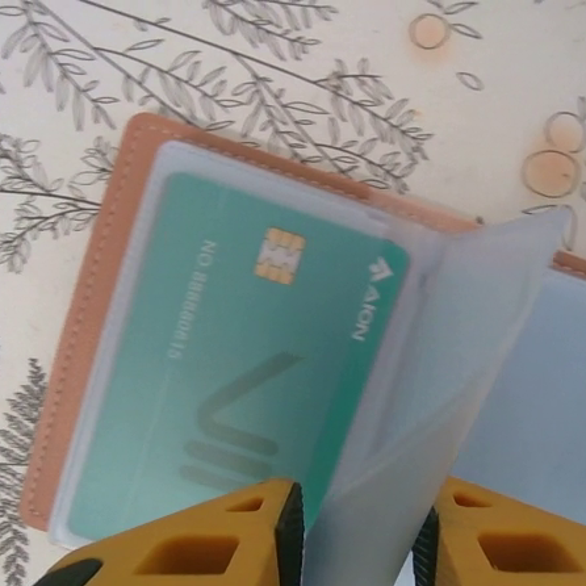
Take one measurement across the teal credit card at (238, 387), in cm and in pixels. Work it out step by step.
Physical size ≈ 5.5 cm
Edges: (117, 350), (349, 422)
Apparent size = √((349 - 117)² + (422 - 350)²) = 243 px
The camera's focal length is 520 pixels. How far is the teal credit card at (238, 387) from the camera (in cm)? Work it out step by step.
Distance from the camera = focal length · physical size / apparent size = 520 · 5.5 / 243 = 11.8 cm
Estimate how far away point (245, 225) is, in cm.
11.2
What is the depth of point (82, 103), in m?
0.123
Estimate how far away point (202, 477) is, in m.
0.119
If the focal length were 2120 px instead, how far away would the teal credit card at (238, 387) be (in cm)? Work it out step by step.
Distance from the camera = focal length · physical size / apparent size = 2120 · 5.5 / 243 = 48.0 cm
